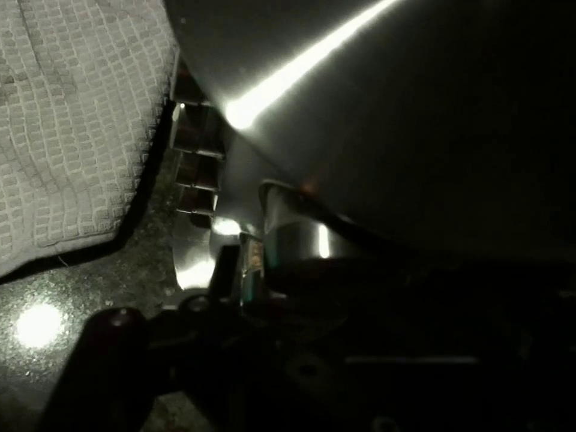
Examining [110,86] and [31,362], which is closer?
[31,362]

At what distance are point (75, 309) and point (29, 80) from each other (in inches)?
9.44

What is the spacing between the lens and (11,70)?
1.435 ft

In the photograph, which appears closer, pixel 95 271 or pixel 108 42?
pixel 95 271

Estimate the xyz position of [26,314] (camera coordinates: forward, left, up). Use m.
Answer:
(0.379, 0.229, -0.086)

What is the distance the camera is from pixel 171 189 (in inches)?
17.51

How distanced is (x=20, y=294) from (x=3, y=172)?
0.119m

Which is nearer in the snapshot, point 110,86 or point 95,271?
point 95,271

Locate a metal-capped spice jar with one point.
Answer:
(301,234)

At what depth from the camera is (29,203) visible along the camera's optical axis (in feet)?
1.329

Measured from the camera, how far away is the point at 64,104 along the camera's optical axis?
440 millimetres

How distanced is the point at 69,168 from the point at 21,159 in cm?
5.0

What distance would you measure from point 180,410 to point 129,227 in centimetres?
17.4

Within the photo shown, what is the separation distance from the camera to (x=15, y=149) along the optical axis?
0.413 meters

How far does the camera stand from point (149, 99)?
0.435 meters

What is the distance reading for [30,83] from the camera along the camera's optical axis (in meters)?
0.440

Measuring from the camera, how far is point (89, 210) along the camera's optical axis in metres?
0.387

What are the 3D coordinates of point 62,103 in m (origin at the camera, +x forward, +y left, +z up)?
(0.441, 0.229, 0.114)
